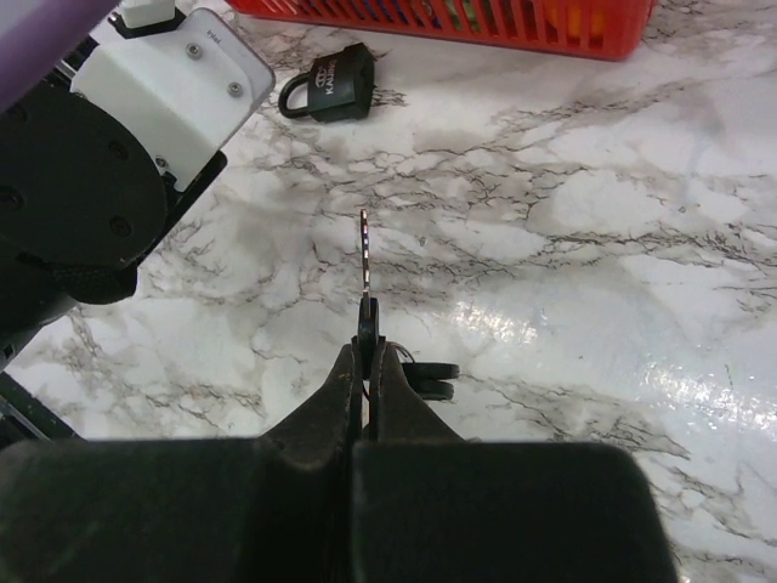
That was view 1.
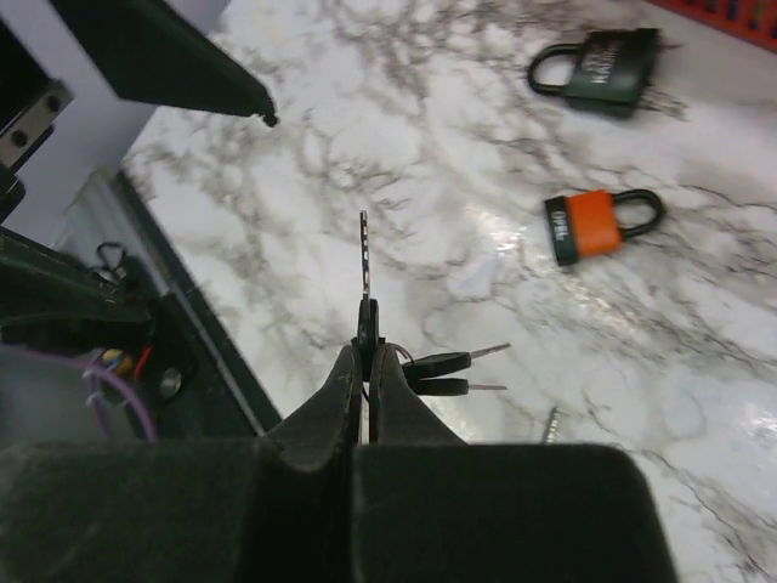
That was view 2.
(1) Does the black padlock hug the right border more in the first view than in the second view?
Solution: no
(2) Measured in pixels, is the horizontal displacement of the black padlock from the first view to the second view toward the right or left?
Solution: right
